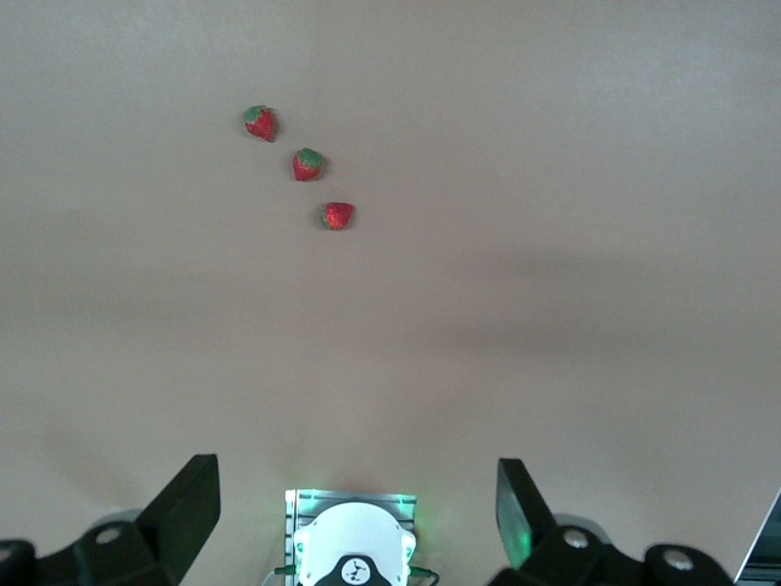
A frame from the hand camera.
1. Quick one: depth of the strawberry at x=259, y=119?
Around 19.6 inches.
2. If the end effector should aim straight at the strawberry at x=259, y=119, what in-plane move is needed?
About 5.0 inches to the left and 8.1 inches up.
